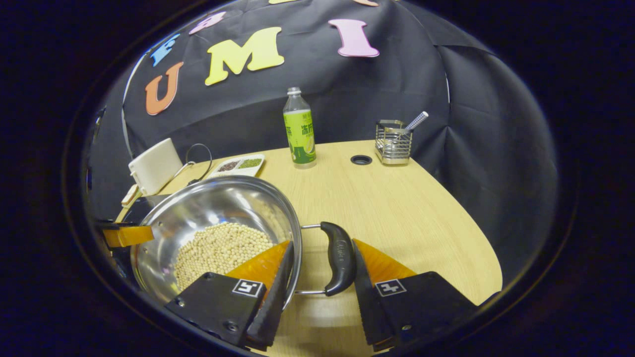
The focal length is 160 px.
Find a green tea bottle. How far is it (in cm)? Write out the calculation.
Location: (299, 128)
Edge pixels: (285, 127), (313, 123)
Size in pixels = sqrt((313 - 285)^2 + (127 - 123)^2) = 28 px
Real size: about 6.2 cm
Depth = focal length * real size / size in pixels = 160 * 6.2 / 28 = 35.4 cm
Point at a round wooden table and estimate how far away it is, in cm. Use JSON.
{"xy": [397, 208], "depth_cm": 24.0}
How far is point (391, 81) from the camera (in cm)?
48.1
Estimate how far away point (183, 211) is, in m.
0.201
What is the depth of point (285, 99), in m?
0.532
